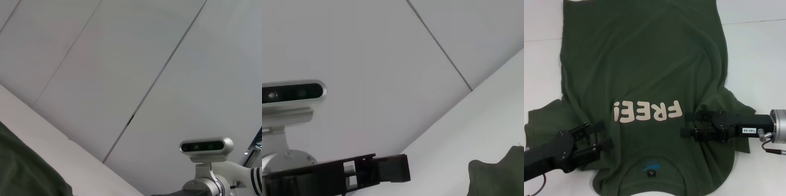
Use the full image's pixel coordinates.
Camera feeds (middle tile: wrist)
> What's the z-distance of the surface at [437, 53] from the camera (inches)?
36.4
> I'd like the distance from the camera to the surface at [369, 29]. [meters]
0.889
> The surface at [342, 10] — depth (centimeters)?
87.3
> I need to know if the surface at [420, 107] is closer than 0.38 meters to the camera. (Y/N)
N
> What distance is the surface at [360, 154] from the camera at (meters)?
0.912
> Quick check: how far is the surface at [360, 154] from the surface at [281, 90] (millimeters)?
458
